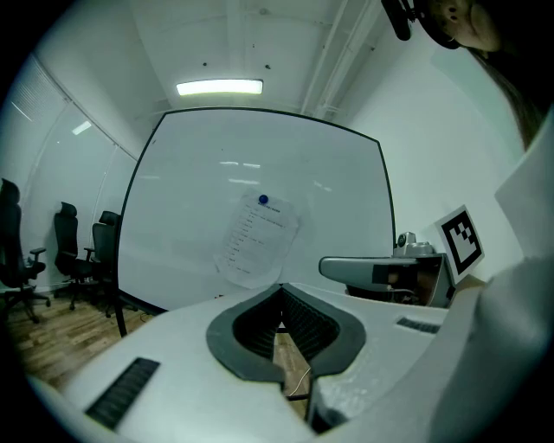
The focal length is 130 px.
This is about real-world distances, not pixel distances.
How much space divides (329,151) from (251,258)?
528 millimetres

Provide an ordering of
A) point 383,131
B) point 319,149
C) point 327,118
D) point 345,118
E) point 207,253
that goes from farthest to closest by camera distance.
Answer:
point 327,118 → point 345,118 → point 383,131 → point 319,149 → point 207,253

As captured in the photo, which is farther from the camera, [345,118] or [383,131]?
[345,118]

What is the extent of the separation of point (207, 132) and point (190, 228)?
0.408 metres

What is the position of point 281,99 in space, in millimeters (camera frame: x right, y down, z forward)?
(75, -2137, 1795)

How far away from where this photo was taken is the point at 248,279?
37.7 cm

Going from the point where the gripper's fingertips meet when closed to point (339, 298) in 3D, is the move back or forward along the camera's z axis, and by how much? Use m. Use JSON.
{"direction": "back", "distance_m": 0.037}

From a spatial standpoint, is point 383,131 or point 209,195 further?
point 383,131

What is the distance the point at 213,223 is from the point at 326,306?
412 millimetres

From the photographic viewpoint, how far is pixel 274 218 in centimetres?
42.7

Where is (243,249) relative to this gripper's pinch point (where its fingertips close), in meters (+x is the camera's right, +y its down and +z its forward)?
(-0.113, 0.037, 0.285)

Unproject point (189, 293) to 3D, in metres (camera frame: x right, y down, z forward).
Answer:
(-0.289, 0.239, 0.347)

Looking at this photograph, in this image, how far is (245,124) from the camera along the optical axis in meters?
0.481

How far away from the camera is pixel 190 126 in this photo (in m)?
0.453

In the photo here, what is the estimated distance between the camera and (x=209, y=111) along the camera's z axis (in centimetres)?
47.6

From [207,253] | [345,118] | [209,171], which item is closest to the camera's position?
[207,253]

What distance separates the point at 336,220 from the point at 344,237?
70 mm

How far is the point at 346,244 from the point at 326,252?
8.7cm

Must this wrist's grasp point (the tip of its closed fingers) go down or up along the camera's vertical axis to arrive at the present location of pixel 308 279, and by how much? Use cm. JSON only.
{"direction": "down", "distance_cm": 13.9}

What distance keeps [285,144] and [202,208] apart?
0.398 m

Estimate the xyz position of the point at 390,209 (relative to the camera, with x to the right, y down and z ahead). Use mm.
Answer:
(532, -52, 500)

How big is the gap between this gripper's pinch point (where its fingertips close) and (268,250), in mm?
299

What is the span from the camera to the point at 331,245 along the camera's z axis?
43.5 centimetres

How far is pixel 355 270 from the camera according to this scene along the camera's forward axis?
12.3 centimetres

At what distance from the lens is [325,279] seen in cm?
40.9

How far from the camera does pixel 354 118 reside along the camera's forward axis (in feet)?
4.706

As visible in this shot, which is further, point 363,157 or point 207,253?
point 363,157
